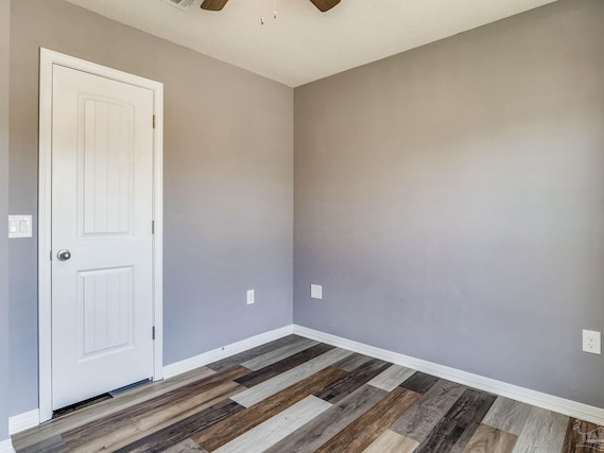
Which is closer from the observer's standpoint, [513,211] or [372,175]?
[513,211]

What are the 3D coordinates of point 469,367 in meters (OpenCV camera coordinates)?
(1.16, 0.98, 2.50)

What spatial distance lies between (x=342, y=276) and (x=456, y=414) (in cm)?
137

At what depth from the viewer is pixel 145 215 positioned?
2424 mm

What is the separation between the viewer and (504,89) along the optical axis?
2.32 m

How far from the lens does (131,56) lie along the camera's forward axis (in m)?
2.33

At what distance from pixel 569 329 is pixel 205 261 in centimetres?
246

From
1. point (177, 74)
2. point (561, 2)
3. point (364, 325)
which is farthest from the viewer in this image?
point (364, 325)

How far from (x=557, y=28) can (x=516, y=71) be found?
0.29 m

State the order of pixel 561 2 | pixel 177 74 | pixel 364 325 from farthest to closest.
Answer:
pixel 364 325 > pixel 177 74 > pixel 561 2

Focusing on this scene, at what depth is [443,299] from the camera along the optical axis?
2606mm

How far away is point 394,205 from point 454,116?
76 centimetres

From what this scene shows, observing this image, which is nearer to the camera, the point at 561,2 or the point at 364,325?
the point at 561,2

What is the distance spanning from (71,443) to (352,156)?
106 inches

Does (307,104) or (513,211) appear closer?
(513,211)

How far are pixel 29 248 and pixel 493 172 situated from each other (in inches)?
112

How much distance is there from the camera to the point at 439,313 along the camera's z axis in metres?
2.62

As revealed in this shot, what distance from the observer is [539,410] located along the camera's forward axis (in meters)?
2.18

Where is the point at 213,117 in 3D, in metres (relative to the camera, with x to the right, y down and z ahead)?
(-0.71, -0.88, 2.83)

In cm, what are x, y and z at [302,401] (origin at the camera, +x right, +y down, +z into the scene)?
(0, 111, 226)

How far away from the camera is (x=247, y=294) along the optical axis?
315cm

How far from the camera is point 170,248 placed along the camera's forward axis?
257 centimetres

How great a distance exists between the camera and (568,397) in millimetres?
2139
